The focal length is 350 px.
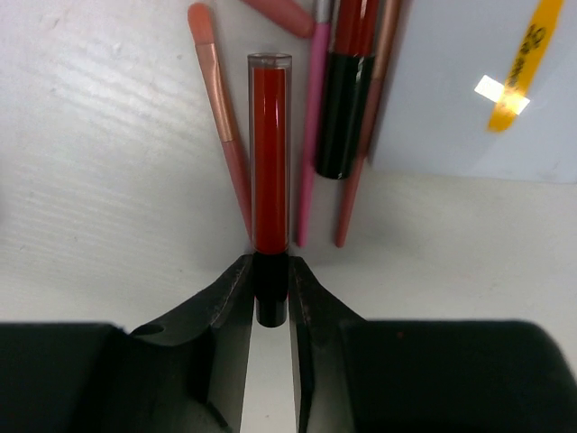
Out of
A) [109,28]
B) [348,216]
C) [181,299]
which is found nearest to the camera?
[109,28]

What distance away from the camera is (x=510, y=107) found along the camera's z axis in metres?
0.107

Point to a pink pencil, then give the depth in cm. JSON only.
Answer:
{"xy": [311, 135], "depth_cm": 11.5}

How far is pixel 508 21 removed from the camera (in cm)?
9.4

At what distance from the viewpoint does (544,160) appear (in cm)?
11.9

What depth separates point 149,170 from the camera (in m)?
0.122

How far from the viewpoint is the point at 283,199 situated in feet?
0.394

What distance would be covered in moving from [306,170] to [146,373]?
9.0 centimetres

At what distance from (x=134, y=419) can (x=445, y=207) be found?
5.08 inches

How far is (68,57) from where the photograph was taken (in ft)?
0.331

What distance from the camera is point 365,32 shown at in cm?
9.4

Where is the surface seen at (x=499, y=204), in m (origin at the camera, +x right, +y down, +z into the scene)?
(0.085, -0.007, 0.139)

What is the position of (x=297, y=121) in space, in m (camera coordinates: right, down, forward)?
(0.004, -0.033, 0.115)

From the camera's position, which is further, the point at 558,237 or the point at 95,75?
the point at 558,237

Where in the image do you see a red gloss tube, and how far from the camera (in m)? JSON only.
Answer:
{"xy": [271, 153], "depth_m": 0.110}

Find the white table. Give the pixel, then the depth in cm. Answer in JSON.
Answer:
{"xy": [91, 180], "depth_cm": 12.3}

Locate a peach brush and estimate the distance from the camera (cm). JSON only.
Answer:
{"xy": [218, 108], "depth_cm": 10.9}

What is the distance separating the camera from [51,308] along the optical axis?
6.14 inches

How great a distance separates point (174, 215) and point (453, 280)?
0.126 m

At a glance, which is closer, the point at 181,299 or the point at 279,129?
the point at 279,129

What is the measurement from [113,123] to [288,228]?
6.8 cm

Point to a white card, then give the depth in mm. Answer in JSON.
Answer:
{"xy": [451, 100], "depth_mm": 105}
